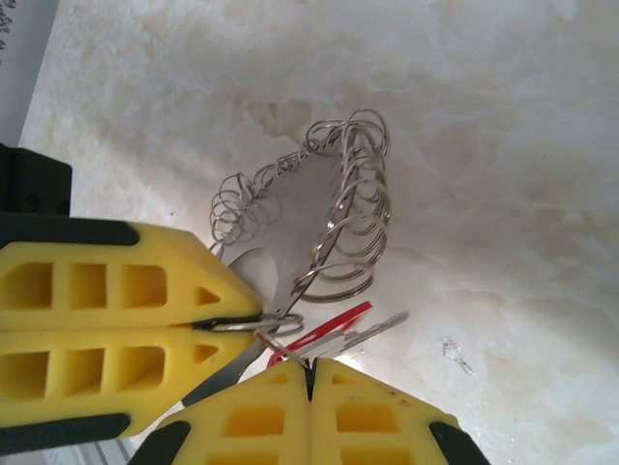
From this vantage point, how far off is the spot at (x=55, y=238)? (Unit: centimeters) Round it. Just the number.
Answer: 8
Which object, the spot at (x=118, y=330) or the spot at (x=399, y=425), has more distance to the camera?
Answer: spot at (x=118, y=330)
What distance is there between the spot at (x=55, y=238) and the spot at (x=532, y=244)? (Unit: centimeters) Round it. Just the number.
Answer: 16
